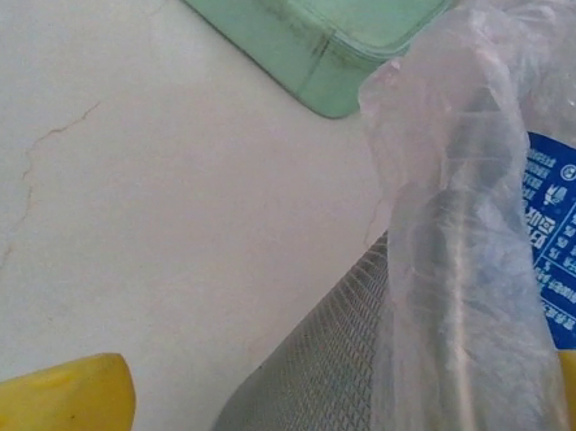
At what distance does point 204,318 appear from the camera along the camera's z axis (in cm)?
35.6

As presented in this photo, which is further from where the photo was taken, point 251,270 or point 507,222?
point 251,270

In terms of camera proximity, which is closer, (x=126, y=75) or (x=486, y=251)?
(x=486, y=251)

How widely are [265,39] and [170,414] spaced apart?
1.048 ft

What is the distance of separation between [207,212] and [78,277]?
0.332 ft

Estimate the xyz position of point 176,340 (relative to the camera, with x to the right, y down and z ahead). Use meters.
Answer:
(-0.072, 0.081, 0.342)

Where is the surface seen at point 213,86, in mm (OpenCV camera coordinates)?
(-66, -116, 459)

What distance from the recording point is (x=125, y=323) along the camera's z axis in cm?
33.6

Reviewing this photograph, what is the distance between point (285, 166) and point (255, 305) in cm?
13.0

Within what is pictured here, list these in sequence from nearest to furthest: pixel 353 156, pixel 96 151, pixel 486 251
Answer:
pixel 486 251 → pixel 96 151 → pixel 353 156

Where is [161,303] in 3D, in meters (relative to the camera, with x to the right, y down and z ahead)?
(-0.083, 0.058, 0.350)

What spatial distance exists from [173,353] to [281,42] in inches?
11.01

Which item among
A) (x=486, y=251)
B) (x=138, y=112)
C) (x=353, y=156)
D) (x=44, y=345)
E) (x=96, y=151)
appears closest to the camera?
(x=486, y=251)

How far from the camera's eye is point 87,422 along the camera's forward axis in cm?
8.3

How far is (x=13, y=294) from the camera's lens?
320mm

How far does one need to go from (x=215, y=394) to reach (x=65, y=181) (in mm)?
177

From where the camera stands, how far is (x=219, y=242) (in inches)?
15.25

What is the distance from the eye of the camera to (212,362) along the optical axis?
0.344 m

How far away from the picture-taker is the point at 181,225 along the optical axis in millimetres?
383

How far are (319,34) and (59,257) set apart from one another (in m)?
0.265

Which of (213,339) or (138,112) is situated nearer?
(213,339)

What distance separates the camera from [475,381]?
76 millimetres

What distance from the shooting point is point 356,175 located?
0.473 metres
